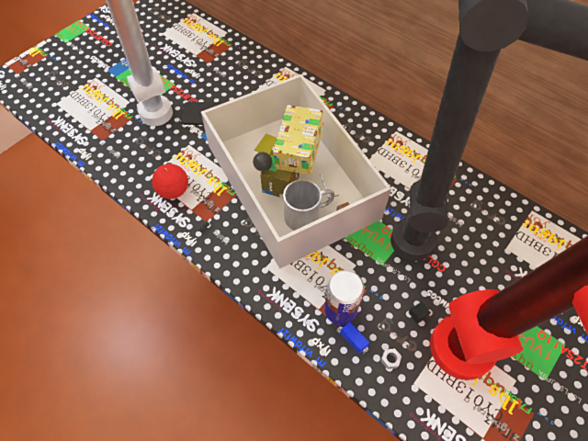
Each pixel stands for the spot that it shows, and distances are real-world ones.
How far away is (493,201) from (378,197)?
31.2cm

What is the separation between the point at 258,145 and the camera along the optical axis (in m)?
1.164

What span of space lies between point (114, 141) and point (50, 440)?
1163 millimetres

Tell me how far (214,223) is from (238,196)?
0.086 m

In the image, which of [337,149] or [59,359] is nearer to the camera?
[337,149]

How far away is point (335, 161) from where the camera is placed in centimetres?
114.4

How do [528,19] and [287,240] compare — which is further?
[287,240]

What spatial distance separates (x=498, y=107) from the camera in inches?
44.54

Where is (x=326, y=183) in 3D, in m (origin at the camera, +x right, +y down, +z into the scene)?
(0.077, -0.088, 1.110)

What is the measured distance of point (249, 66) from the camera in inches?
51.97

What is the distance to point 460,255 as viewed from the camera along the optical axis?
3.333 ft

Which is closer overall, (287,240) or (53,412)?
(287,240)

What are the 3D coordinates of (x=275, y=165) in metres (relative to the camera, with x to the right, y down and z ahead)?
(-0.042, -0.121, 1.045)

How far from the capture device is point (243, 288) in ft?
3.200

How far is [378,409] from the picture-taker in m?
0.855

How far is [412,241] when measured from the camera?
3.202 ft

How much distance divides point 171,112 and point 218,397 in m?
1.071
